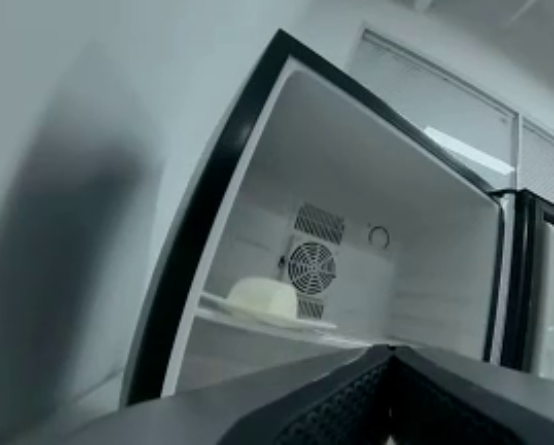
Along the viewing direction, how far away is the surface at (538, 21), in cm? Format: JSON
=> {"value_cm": 166.4}
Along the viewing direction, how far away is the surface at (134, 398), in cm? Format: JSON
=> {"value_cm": 21.3}
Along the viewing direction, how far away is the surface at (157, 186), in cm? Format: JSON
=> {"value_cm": 60.8}
